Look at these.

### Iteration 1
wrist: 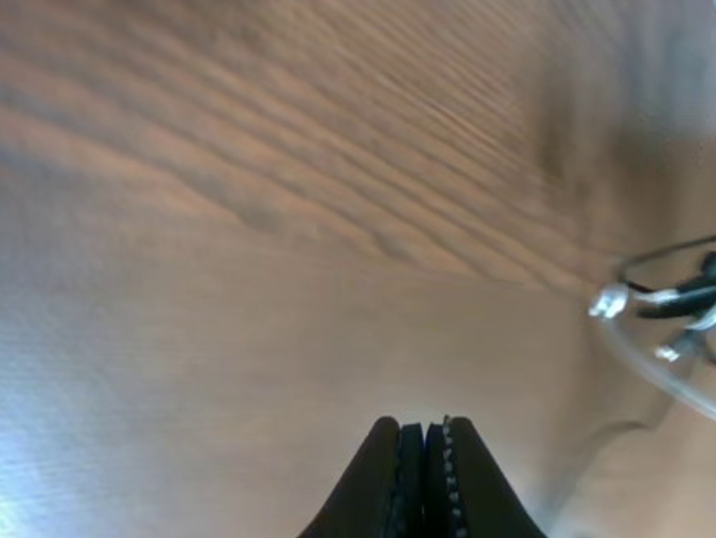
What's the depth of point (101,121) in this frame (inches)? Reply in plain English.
In this image, the depth of point (101,121) is roughly 7.8 inches.

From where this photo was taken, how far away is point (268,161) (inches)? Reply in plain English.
The depth of point (268,161) is 9.6 inches.


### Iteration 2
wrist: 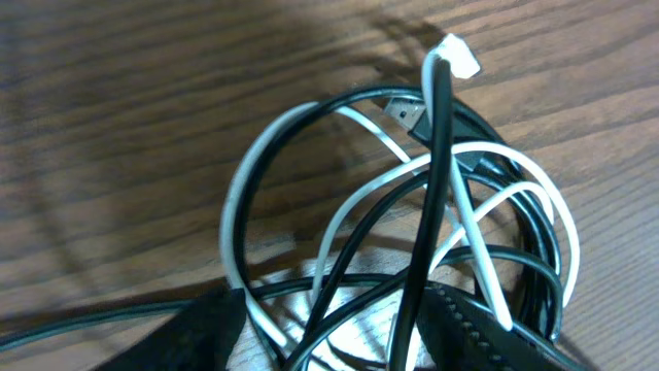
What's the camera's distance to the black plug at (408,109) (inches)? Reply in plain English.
From the lens, the black plug at (408,109) is about 5.1 inches away.

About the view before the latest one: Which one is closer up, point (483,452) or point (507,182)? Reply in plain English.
The nearer to the camera, of point (483,452) and point (507,182), is point (483,452).

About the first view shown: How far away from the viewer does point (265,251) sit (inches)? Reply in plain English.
Seen from the camera, point (265,251) lies at a depth of 10.0 inches.

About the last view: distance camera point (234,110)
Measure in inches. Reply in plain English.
Point (234,110) sits 4.7 inches from the camera.

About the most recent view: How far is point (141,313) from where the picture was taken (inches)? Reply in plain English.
The image puts point (141,313) at a depth of 4.5 inches.

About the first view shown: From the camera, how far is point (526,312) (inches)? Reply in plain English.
Point (526,312) lies at roughly 16.5 inches from the camera.

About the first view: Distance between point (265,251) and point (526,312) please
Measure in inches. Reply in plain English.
Between point (265,251) and point (526,312), the distance is 9.8 inches.

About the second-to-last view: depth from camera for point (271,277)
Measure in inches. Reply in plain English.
The depth of point (271,277) is 10.2 inches.

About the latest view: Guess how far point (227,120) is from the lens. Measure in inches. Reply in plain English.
Looking through the camera, point (227,120) is about 4.7 inches away.

